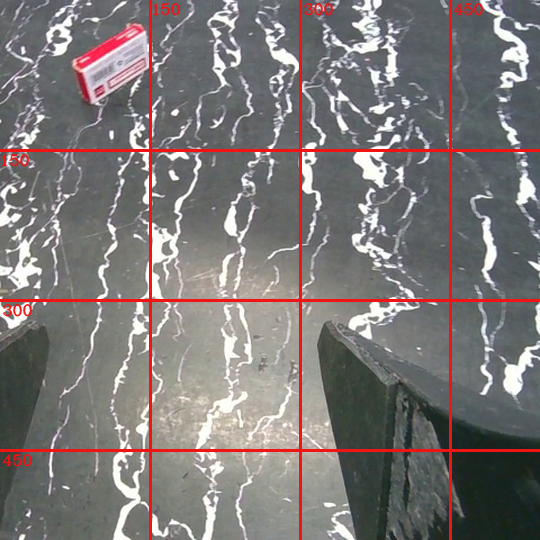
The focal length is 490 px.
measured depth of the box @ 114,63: 41.8 centimetres.
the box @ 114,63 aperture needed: 3.8 centimetres.
